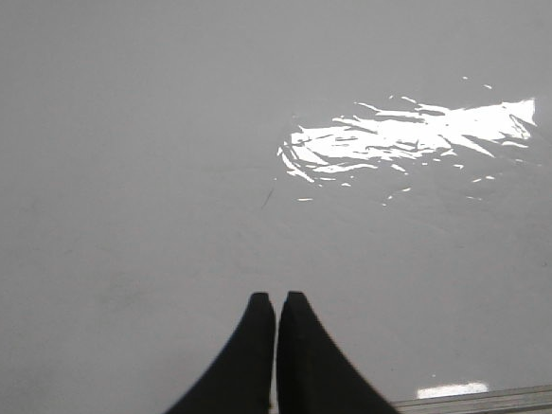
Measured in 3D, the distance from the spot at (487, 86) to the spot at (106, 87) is 25.8 centimetres.
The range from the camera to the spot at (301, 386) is 7.6 centimetres.
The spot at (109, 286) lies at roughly 26.6 centimetres from the camera.
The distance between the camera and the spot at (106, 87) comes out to 32.1 centimetres.
